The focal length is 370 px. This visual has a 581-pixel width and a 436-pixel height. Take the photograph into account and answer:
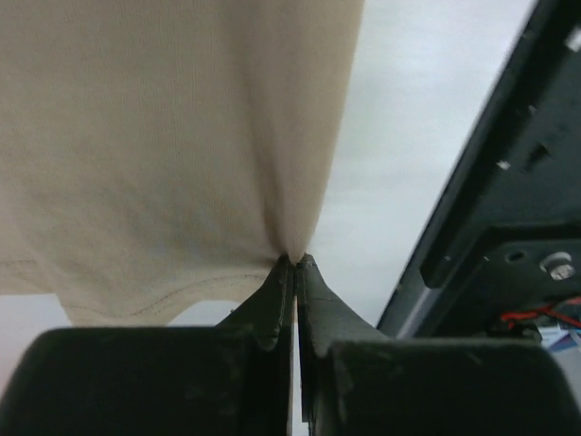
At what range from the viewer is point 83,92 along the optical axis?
101 millimetres

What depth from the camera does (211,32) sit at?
9.3 cm

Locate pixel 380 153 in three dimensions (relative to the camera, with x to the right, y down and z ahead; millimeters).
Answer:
(31, -22, 125)

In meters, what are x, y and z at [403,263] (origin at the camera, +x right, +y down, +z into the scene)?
(0.054, 0.022, 0.176)

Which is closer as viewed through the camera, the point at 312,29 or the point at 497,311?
the point at 312,29

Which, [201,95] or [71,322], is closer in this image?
[201,95]

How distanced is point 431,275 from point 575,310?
107 millimetres

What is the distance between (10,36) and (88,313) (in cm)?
12.3

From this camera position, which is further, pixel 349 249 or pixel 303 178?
pixel 349 249

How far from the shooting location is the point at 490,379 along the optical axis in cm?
3.1

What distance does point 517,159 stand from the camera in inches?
5.15

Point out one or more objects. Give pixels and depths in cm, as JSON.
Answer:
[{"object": "tan-beige t-shirt", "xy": [157, 131], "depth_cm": 11.1}]

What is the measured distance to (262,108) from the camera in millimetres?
108

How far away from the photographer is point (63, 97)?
0.335ft

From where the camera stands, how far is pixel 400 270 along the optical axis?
0.591ft

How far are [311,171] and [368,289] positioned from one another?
3.61 inches

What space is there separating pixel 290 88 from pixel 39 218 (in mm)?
98

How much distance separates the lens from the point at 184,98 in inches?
4.12
